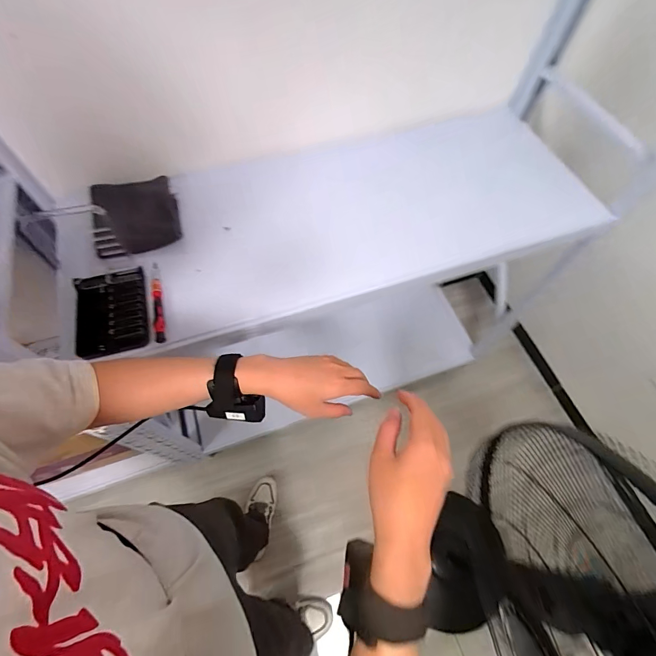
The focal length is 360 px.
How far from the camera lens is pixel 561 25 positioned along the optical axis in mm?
793

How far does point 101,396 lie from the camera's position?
396mm

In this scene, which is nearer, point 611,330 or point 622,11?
point 622,11

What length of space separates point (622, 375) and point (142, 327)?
144.4 centimetres

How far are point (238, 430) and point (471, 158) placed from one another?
1.16 meters

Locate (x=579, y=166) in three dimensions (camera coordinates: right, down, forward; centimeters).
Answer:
(68.6, -43.9, 97.8)

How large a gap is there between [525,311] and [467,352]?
0.28m

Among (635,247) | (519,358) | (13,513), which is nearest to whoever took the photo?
(13,513)

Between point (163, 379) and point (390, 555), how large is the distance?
300 millimetres

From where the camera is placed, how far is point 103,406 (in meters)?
0.40

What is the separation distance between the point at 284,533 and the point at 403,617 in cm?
113.0

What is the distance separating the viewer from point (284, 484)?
1.34 meters

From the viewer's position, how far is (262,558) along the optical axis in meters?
1.23

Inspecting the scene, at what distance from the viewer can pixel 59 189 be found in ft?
2.53

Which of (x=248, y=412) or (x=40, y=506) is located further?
(x=248, y=412)

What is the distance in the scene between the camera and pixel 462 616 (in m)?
1.11

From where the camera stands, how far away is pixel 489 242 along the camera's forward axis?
1.15m

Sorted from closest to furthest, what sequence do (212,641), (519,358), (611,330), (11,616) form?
(11,616) → (212,641) → (611,330) → (519,358)

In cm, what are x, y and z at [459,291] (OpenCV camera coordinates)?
(64.2, -18.0, 174.8)

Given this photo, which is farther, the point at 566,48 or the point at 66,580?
the point at 566,48

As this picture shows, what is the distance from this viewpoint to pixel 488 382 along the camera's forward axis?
1604mm

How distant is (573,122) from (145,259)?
3.535 feet

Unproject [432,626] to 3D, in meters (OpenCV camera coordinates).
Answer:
(0.327, 0.936, 1.126)
